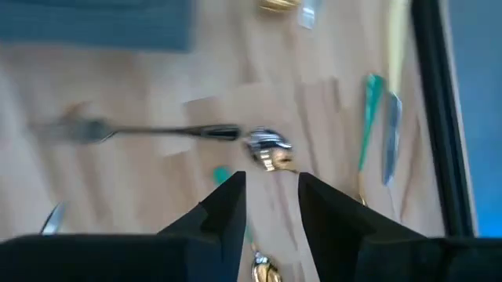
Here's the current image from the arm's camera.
With 32 centimetres more along my pointing direction, would I still be short of the silver blade located at <394, 110>? True or false?

False.

Does the silver blade located at <394, 110> lie on the left-hand or right-hand side of the gripper?

Right.

